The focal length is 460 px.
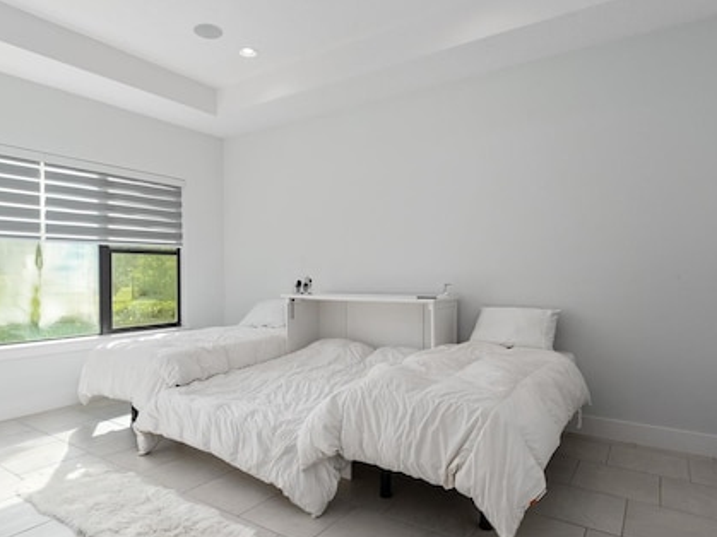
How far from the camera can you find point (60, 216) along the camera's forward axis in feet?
12.8

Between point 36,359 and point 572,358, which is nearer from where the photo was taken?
point 572,358

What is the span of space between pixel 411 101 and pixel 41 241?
3353 millimetres

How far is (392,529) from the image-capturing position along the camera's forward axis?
2.02 meters

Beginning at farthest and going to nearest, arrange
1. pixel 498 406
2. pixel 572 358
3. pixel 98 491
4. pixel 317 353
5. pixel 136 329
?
1. pixel 136 329
2. pixel 317 353
3. pixel 572 358
4. pixel 98 491
5. pixel 498 406

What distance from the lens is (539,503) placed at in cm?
225

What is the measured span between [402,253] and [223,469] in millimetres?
2190

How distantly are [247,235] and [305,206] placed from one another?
90cm

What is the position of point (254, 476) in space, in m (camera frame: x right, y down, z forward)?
(-0.55, 1.09, 2.35)

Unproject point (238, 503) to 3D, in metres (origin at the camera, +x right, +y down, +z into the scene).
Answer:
(-0.60, 1.17, 2.24)

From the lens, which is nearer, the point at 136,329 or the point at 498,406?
the point at 498,406

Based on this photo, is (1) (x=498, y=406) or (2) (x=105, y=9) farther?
(2) (x=105, y=9)

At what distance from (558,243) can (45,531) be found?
3.37m

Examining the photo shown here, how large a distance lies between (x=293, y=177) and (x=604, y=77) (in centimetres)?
280

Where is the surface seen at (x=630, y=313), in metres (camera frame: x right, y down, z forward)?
(1.79, 0.30, 3.04)

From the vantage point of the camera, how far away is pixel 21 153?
11.8ft

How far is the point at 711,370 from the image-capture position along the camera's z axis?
2811 millimetres

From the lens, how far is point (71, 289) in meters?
4.05

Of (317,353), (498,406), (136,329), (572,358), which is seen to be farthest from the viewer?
(136,329)

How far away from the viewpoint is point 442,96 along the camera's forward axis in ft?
12.3

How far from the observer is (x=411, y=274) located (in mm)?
3893

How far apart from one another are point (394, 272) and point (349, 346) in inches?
30.7

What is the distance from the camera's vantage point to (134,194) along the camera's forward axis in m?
4.43
